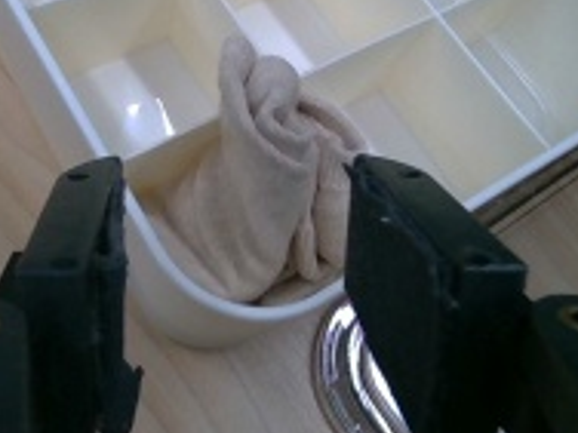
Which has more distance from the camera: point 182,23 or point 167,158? point 182,23
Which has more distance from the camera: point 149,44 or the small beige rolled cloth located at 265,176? point 149,44
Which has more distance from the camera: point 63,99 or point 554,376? point 63,99
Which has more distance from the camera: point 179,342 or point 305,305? point 179,342
